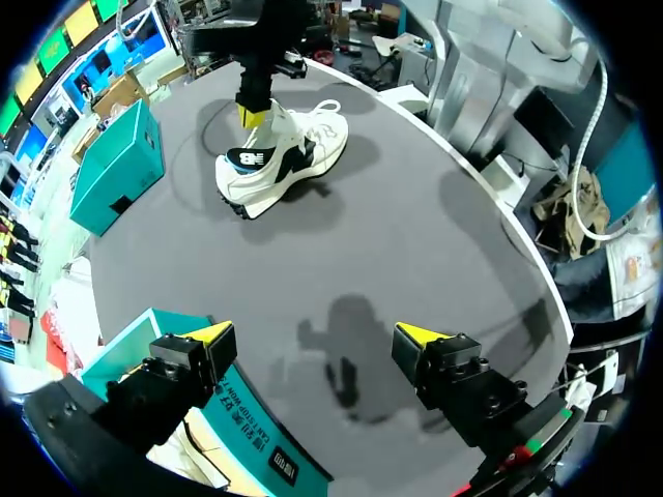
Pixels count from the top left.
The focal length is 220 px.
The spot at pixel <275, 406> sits 27.1 cm from the camera.
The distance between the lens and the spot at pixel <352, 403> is 27.0 cm.
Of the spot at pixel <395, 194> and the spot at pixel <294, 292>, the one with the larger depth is the spot at pixel <395, 194>.
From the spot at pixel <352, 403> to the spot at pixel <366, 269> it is 21.7 cm.
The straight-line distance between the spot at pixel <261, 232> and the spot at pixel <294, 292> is 12.2 cm.
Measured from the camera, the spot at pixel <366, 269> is 34.4 cm away.
